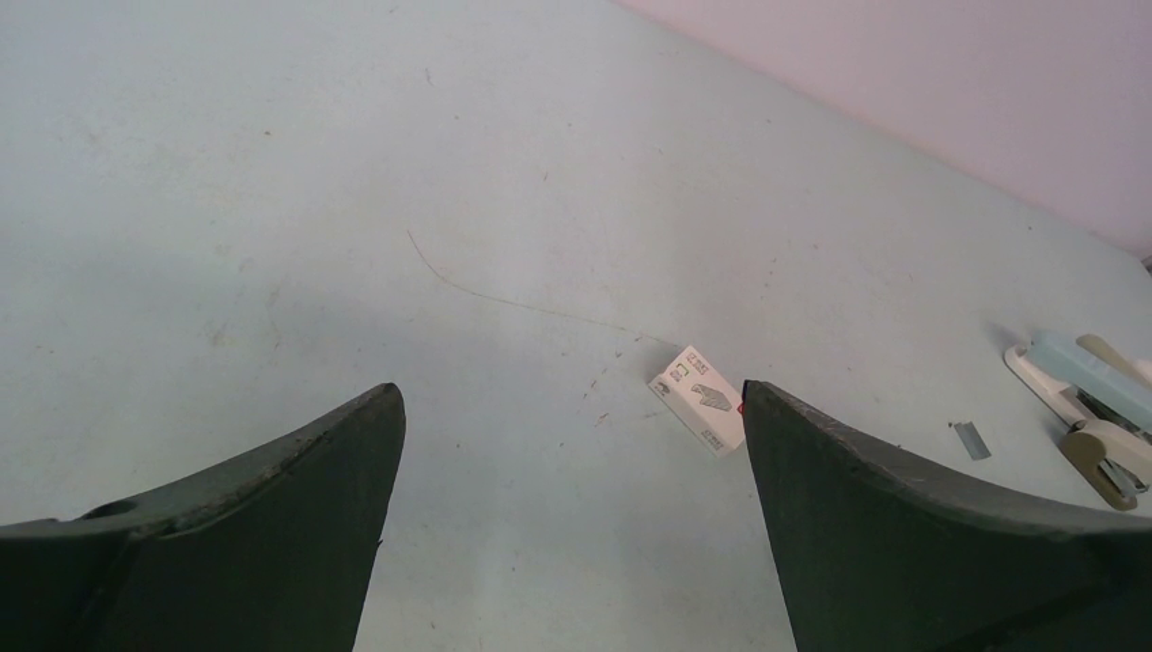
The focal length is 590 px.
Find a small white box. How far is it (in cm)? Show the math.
Position in the image: (693, 390)
Edges: (685, 424), (727, 381)
Span in the image = √((727 − 685)² + (424 − 381)²) = 60 px
Actual span ≈ 3.3 cm
Distance from the camera = focal length × actual span ÷ span in the image = 590 × 3.3 ÷ 60 = 32.5 cm
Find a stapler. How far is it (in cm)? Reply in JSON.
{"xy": [1094, 387], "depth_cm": 44.5}
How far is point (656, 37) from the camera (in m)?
0.557
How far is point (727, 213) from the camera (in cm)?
43.9
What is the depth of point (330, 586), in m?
0.105
